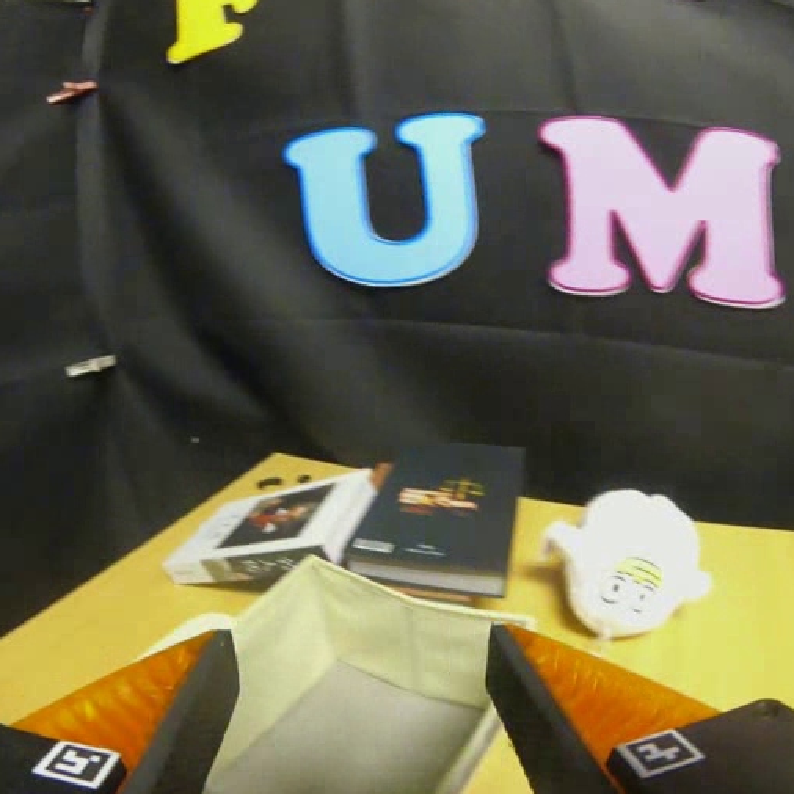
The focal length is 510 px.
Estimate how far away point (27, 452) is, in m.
0.85
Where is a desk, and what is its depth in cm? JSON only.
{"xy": [758, 644], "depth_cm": 38.9}
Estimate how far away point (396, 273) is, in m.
0.79
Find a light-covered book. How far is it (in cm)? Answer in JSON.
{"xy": [269, 531], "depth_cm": 58.4}
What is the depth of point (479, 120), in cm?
62.1
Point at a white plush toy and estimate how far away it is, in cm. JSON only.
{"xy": [630, 562], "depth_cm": 44.4}
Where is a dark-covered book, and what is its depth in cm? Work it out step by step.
Position in the image: (444, 515)
Endpoints: (369, 504), (512, 528)
Apparent span = √((512 - 369)² + (528 - 504)²) = 145 px
Actual span ≈ 15.7 cm
Distance from the camera = focal length · actual span / apparent span = 510 · 15.7 / 145 = 55.2 cm
